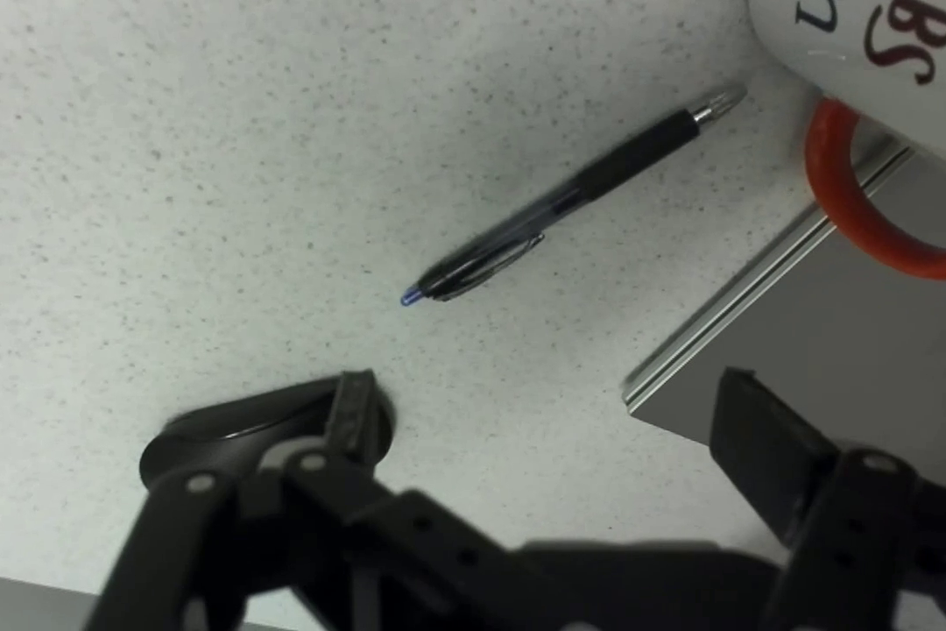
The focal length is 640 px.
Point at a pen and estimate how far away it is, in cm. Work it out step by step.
Pixel: (576, 194)
Edge pixels: (408, 305), (744, 87)
Size in pixels = √((744 − 408)² + (305 − 87)²) = 401 px
True size ≈ 14.4 cm
Depth = focal length × true size / size in pixels = 640 × 14.4 / 401 = 23.0 cm
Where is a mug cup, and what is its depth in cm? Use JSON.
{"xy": [878, 69], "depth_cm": 15.5}
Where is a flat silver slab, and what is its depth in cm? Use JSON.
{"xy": [843, 341], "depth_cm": 28.0}
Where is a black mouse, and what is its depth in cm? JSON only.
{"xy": [239, 439], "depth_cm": 27.7}
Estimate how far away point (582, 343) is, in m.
0.291
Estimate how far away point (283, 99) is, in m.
0.204
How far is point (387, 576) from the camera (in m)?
0.091
